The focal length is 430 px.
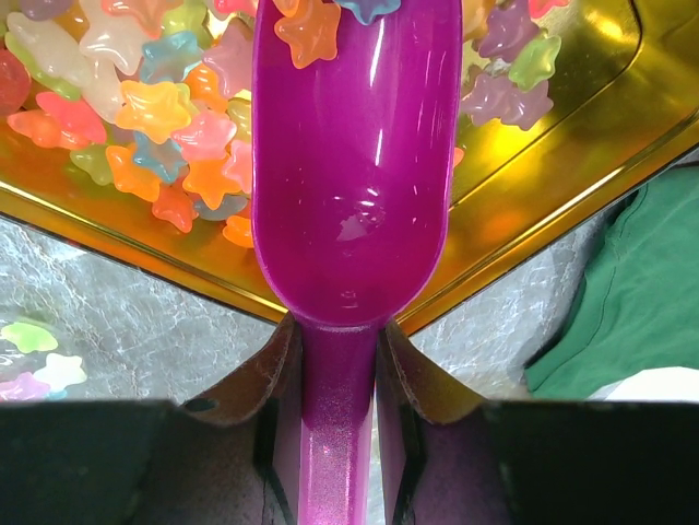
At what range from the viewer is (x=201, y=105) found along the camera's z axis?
0.135m

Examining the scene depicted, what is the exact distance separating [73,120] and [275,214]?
7.7cm

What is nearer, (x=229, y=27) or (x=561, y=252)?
(x=229, y=27)

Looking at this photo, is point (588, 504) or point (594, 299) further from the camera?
point (594, 299)

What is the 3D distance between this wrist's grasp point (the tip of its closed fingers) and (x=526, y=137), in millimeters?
117

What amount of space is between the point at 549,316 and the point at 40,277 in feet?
1.146

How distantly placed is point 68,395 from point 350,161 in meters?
0.224

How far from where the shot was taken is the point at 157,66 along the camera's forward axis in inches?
5.07

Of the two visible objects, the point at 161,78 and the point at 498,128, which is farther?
the point at 498,128

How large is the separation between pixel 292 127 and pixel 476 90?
0.284 feet

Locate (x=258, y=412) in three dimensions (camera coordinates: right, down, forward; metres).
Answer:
(-0.014, 0.024, 0.068)

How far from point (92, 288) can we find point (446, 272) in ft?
0.540

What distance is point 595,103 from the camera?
174 mm

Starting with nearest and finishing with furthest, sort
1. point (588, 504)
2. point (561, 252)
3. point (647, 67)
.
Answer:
point (588, 504)
point (647, 67)
point (561, 252)

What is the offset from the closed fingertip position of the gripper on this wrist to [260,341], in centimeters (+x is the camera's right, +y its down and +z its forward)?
(-5.1, 2.7, 11.1)

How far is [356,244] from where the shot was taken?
0.119m

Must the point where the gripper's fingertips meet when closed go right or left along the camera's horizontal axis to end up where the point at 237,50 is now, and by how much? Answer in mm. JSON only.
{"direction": "left", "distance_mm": 31}

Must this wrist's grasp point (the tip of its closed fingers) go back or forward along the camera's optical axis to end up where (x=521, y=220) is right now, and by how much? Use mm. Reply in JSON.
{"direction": "forward", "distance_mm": 34}

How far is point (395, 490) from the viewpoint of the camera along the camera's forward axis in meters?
0.078

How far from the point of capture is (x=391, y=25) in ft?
0.347

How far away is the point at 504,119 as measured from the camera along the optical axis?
0.572 ft

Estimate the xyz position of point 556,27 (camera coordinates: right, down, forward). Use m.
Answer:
(0.075, -0.085, 0.153)

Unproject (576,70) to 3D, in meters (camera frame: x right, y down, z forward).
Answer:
(0.090, -0.076, 0.167)

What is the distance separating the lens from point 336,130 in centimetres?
11.3

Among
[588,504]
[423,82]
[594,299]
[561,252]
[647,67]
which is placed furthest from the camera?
[594,299]

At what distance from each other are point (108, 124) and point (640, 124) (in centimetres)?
19.0

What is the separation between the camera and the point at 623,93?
0.549 ft
